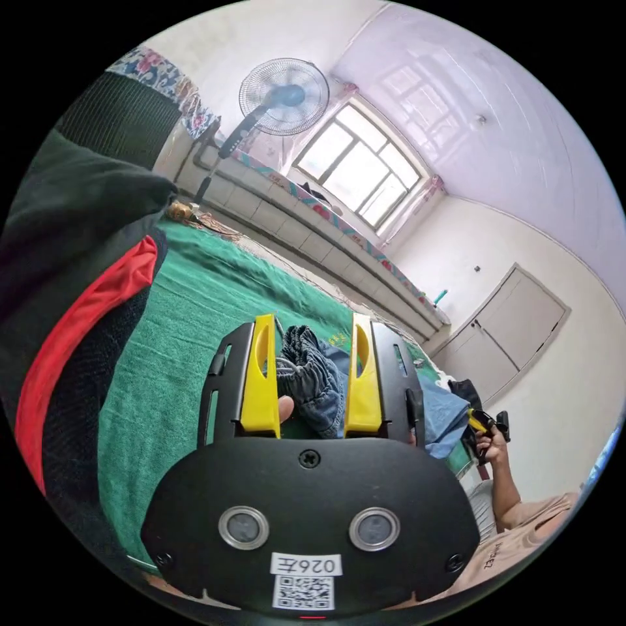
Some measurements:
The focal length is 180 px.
If I'm looking through this camera, how far away is the spot at pixel column 465, row 366?
=> 1.98 m
What's the range from the camera to the spot at pixel column 467, row 339?
=> 2.08 m
What's the depth to the spot at pixel column 209, row 204?
=> 1.06 m
Estimate the distance between the camera and the spot at pixel column 401, row 184.
=> 3.07 m
Who's closer to the camera, the spot at pixel column 471, row 278 or the spot at pixel column 402, row 280?
=> the spot at pixel column 402, row 280
Work out how far the spot at pixel column 433, row 356 is from the camera's viewpoint.
=> 2.43 m
The spot at pixel column 467, row 339 and the spot at pixel column 433, row 356: distance?
=> 0.59 m
